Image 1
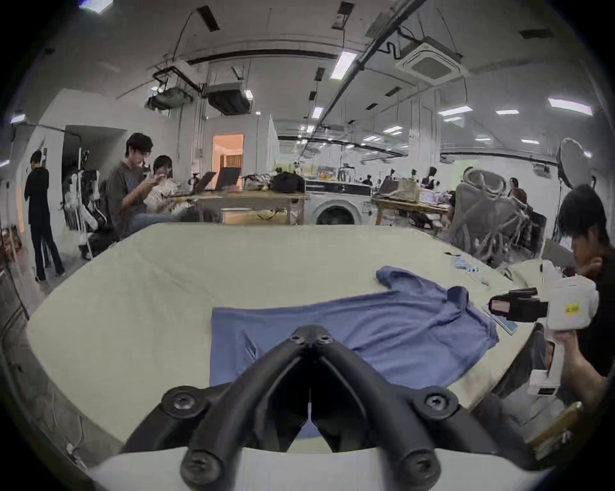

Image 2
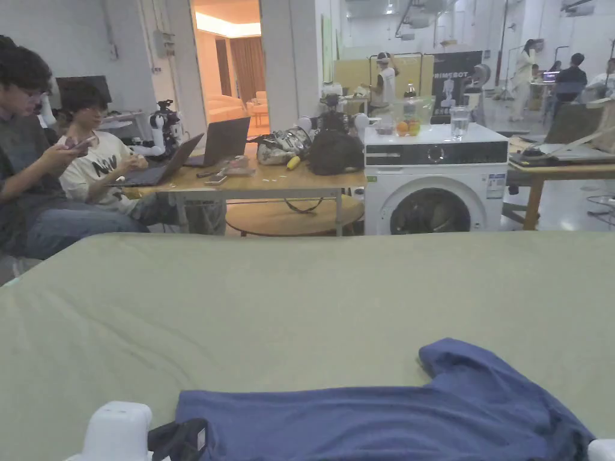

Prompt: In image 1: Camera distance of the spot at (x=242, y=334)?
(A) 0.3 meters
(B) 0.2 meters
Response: (A)

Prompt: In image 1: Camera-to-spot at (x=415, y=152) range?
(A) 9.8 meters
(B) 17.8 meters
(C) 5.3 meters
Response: (C)

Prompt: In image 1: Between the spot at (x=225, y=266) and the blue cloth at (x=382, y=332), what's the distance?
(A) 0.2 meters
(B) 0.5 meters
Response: (B)

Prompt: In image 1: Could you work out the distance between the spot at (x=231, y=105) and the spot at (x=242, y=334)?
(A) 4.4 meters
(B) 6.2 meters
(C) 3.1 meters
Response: (B)

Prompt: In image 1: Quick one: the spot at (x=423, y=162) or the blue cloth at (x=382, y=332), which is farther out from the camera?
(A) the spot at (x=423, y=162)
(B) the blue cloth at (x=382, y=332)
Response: (A)

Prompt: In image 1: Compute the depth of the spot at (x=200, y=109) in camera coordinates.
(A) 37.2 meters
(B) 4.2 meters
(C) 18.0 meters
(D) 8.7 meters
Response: (B)

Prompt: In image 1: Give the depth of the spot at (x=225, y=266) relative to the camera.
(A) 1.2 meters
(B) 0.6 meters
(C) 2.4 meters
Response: (B)

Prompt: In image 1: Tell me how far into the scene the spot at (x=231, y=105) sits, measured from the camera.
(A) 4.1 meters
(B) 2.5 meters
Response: (A)

